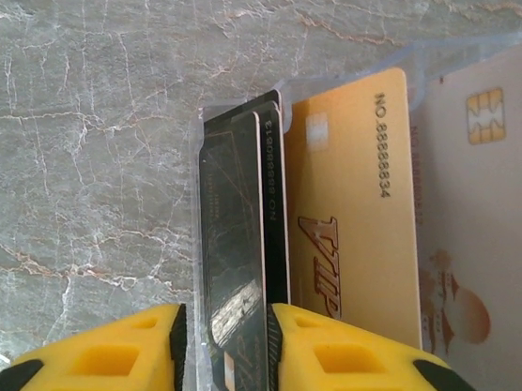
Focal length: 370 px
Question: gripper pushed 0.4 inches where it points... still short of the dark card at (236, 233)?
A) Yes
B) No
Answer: A

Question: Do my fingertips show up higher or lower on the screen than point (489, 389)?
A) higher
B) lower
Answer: A

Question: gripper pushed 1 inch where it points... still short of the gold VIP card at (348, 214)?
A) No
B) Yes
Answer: A

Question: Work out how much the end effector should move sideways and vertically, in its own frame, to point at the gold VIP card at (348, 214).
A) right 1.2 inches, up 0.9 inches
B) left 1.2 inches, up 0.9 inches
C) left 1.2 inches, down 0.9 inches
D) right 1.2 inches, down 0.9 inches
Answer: A

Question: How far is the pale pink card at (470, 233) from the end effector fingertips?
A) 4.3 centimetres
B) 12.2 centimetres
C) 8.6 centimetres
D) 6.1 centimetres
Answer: D

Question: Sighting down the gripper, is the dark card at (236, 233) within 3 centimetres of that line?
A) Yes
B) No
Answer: A

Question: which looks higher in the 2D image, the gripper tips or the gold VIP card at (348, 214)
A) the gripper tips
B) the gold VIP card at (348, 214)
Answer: B

